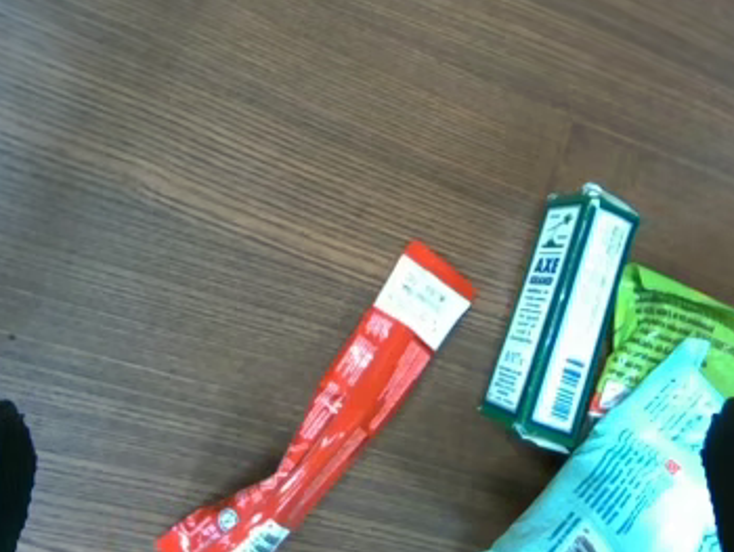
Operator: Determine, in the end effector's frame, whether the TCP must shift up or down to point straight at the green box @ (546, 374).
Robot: down
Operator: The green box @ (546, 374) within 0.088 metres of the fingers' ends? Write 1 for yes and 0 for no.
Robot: 0
